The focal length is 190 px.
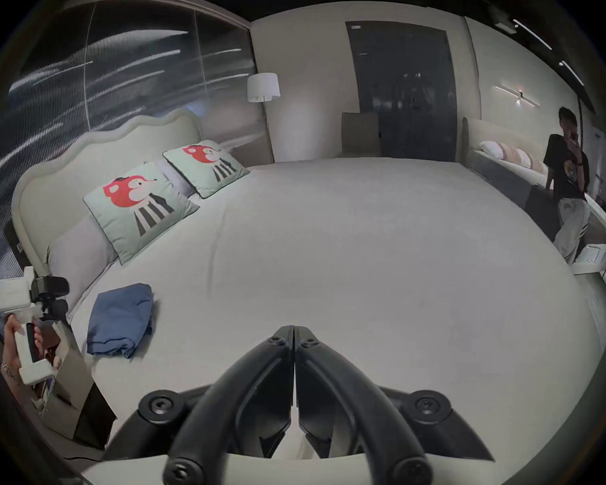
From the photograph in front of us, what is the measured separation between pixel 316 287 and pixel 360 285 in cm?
7.5

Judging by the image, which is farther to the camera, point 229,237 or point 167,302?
point 229,237

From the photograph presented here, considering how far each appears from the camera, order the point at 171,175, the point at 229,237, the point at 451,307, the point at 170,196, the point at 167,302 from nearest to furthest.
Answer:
the point at 451,307 < the point at 167,302 < the point at 229,237 < the point at 170,196 < the point at 171,175

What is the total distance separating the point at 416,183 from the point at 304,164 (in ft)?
2.258

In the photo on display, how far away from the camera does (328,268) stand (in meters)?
0.352

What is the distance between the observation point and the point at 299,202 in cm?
62.7

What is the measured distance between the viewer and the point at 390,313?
252 millimetres

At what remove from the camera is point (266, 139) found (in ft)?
8.110

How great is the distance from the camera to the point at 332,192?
658 mm

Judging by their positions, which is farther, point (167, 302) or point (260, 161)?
point (260, 161)

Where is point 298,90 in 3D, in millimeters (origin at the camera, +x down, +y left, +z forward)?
(-2108, 47, 2094)

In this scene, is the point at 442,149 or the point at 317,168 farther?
the point at 442,149

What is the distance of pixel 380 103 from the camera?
6.474ft

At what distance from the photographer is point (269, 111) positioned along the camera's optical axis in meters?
2.343

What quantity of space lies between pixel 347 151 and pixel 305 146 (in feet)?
3.383

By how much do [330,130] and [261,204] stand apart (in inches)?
89.38

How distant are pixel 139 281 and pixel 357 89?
288.9 cm

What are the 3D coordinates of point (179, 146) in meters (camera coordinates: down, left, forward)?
(-0.712, 0.909, 1.098)

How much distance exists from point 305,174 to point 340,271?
69.6cm

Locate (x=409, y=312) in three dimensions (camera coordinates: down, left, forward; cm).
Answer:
(10.5, -16.0, 24.6)

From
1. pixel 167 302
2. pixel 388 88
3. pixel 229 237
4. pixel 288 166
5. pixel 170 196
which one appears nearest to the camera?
pixel 167 302

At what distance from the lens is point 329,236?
43.5 cm

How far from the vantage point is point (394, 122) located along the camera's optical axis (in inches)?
81.47
